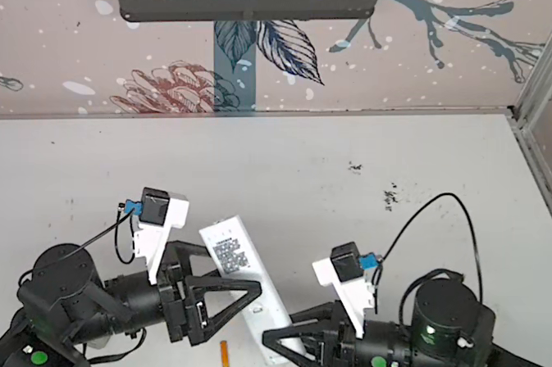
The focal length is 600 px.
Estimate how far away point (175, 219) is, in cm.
60.8
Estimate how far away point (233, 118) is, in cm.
129.2
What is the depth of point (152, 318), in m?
0.612
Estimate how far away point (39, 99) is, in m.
1.271
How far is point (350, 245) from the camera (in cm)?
63.9
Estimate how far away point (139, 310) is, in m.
0.608
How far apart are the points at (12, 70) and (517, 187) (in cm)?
101.9
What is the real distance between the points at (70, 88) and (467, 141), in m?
0.823
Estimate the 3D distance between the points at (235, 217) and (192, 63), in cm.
62.7
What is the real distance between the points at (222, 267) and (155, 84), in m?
0.661
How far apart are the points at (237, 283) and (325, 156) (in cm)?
63.6
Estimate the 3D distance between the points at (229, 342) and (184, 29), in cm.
58.6
